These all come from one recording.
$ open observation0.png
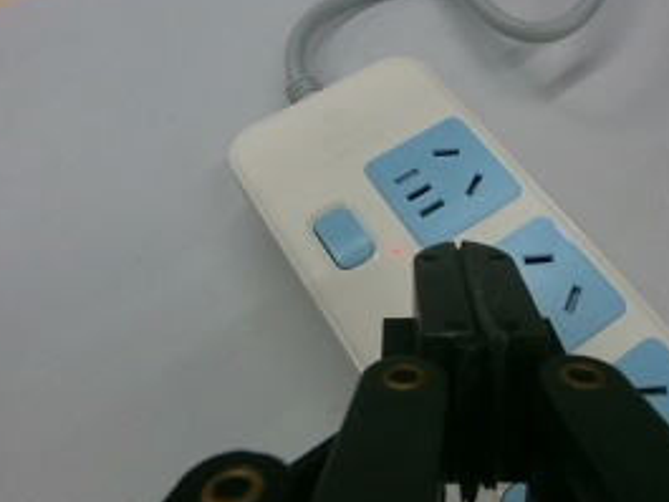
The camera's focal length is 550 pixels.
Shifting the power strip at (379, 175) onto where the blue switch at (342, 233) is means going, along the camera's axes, 10 millimeters left, 17 millimeters down and 8 millimeters back.
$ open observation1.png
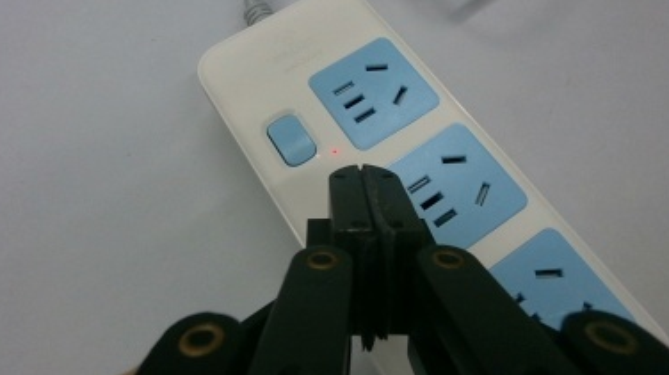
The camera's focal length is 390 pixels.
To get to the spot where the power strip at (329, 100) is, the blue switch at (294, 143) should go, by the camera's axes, 12 millimeters right, 15 millimeters up and 5 millimeters forward.
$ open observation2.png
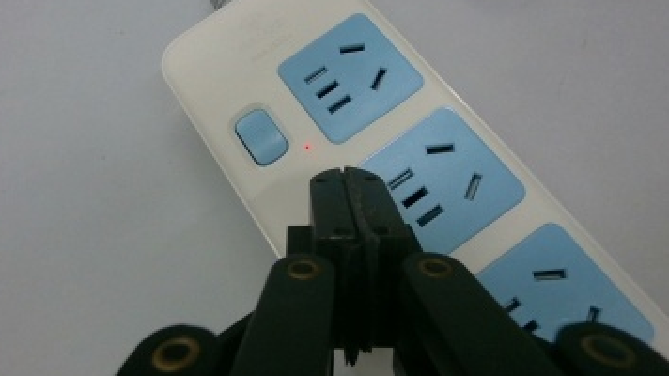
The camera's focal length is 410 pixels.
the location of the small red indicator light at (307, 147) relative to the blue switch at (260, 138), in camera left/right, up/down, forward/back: 14 millimeters right, 3 millimeters down and 3 millimeters back
